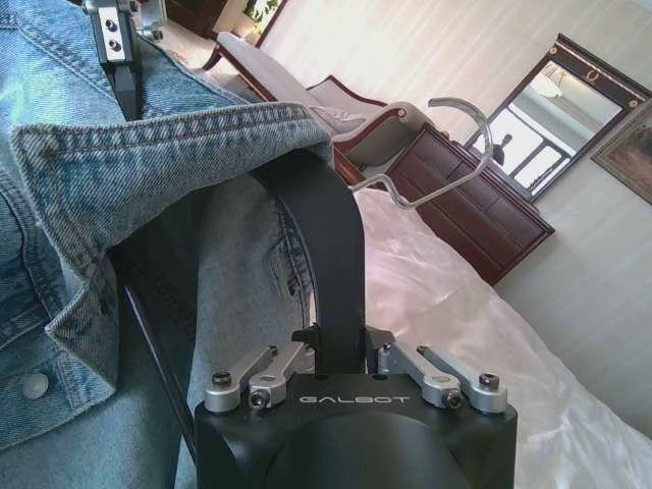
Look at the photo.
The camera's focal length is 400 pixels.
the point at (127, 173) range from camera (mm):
156
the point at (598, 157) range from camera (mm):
2875
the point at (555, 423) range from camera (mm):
870
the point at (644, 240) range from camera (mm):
2800
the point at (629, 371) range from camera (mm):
2906
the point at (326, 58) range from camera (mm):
3916
